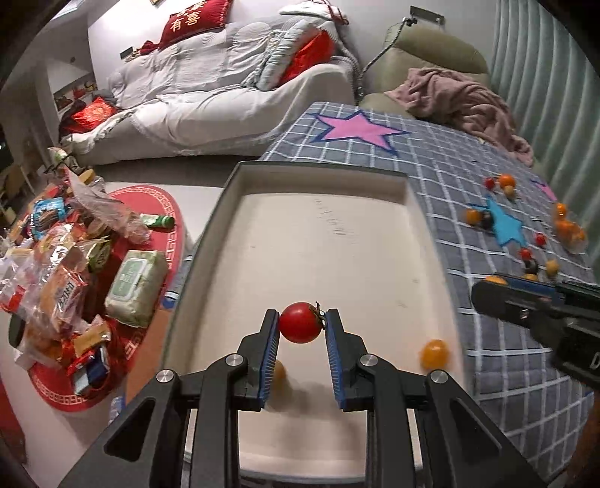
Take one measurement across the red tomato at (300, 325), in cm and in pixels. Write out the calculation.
Physical span ~ 2.1 cm
Edges: (293, 303), (306, 342)
Span in pixels = sqrt((306 - 293)**2 + (342 - 303)**2) = 41 px
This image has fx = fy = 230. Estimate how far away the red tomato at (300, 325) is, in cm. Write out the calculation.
Depth = focal length * physical span / span in pixels = 230 * 2.1 / 41 = 11.8 cm
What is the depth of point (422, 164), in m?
0.332
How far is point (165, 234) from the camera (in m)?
0.499
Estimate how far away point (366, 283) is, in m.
0.196
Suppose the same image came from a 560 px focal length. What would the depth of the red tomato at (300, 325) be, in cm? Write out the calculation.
Depth = focal length * physical span / span in pixels = 560 * 2.1 / 41 = 28.7 cm
